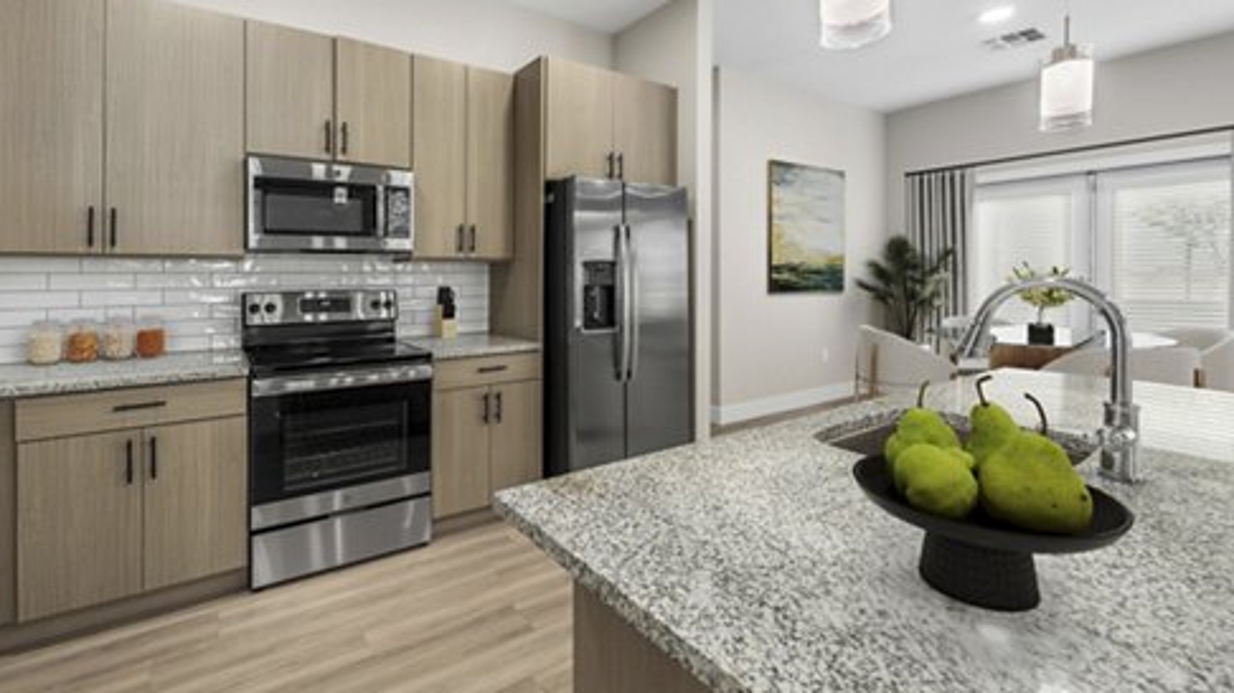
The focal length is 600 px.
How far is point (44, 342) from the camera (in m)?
2.422
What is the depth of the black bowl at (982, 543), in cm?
68.3
